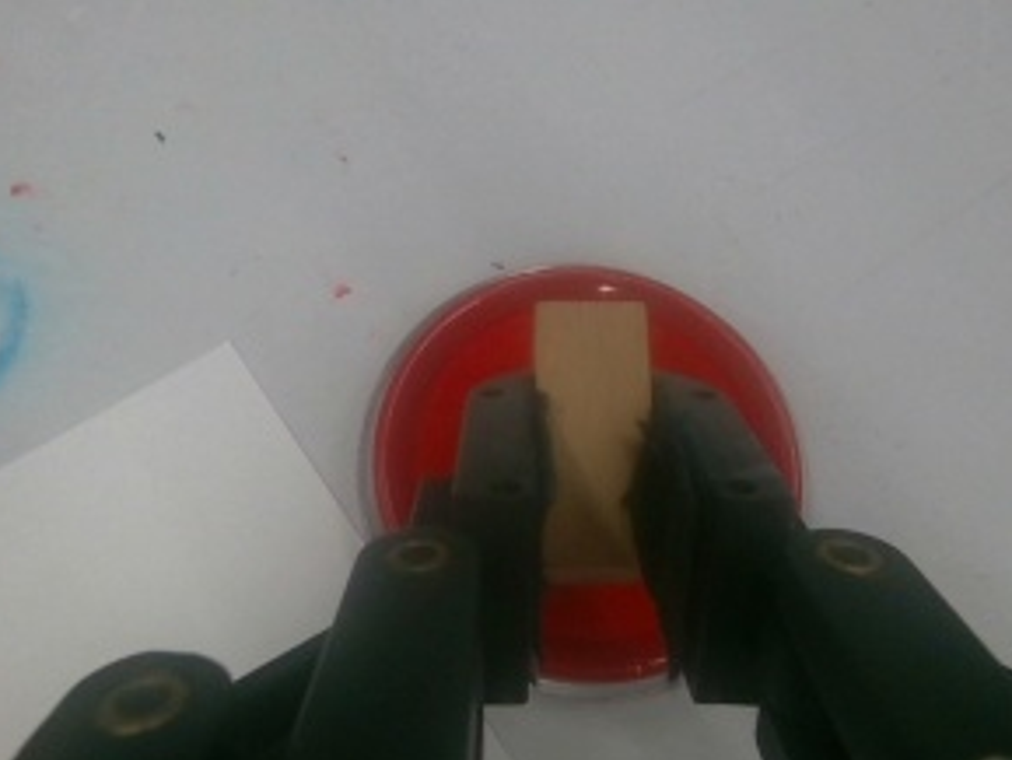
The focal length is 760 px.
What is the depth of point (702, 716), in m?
0.133
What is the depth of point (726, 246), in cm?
16.9
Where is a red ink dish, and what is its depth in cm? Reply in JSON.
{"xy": [604, 649], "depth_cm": 12.1}
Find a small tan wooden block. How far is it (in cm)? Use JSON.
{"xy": [593, 369], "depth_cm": 10.6}
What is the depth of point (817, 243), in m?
0.172
